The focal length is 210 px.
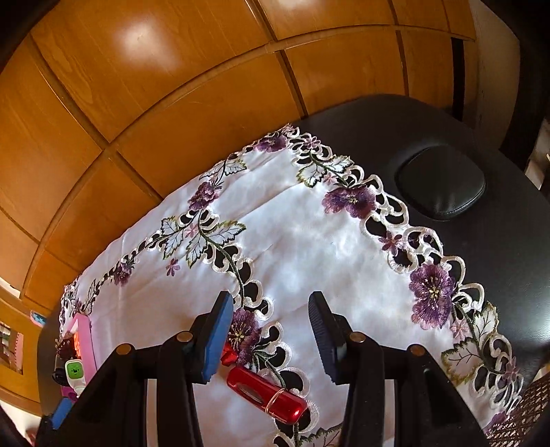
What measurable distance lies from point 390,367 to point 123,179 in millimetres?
509

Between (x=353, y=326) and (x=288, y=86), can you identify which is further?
(x=288, y=86)

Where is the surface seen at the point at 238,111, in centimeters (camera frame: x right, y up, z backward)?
(-6.5, 26.1, -36.7)

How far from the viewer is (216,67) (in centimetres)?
28.5

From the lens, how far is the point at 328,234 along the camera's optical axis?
0.22m

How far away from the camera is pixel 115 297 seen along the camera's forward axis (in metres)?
0.29

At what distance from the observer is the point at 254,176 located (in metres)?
0.31

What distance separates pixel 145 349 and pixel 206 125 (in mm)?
413

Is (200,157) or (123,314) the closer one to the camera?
(123,314)

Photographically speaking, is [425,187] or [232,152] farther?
[232,152]

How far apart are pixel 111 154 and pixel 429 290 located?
0.54m

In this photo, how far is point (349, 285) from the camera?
182mm

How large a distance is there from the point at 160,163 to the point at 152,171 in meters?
0.03

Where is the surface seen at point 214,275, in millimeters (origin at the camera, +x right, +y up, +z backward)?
(-67, -42, -246)

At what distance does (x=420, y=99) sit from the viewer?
0.45 metres

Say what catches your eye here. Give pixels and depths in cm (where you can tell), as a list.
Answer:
- red torch (266, 395): 13.2 cm
- black padded table (464, 137)
- raised cushion (442, 182): 19.4 cm
- pink tray (86, 338)

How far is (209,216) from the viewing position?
302 mm

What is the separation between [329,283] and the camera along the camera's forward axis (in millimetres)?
191
